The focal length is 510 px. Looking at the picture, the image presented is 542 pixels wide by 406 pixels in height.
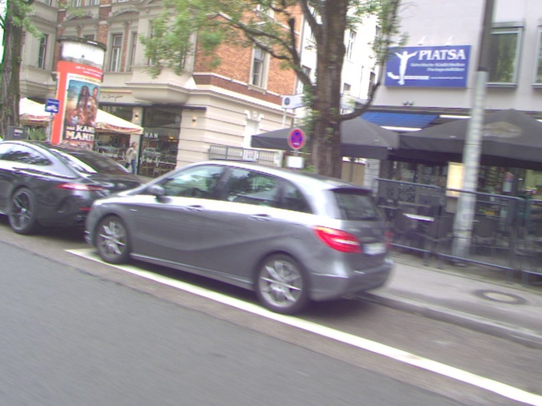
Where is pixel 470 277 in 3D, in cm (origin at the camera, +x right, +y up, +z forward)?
(341, -123, 845)

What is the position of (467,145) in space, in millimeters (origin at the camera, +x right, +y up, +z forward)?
(3903, 1104, 9723)

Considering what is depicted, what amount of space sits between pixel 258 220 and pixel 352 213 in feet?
3.63

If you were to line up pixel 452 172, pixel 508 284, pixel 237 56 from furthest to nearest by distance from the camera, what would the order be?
pixel 237 56 → pixel 452 172 → pixel 508 284

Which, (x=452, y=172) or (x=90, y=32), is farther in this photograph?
(x=90, y=32)

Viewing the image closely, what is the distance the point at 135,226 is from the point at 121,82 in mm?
22315

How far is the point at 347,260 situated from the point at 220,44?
701 centimetres

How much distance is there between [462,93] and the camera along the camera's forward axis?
640 inches

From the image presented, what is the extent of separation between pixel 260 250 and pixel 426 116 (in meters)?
11.2

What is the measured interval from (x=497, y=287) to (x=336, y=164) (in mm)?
4455

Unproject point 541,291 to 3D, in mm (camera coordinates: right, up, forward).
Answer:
(4338, -1368, 7840)

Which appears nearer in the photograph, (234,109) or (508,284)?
(508,284)

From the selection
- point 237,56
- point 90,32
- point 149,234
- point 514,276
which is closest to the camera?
point 149,234

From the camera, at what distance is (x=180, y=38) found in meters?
10.9

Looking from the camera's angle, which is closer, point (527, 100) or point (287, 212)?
point (287, 212)

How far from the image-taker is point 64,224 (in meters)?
7.99

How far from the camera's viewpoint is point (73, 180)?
804 centimetres

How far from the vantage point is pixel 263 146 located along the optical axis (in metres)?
13.1

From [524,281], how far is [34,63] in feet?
97.5

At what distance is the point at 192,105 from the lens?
944 inches

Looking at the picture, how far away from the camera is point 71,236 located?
28.1 ft

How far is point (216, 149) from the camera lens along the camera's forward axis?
2402cm

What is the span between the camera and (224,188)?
20.3 feet
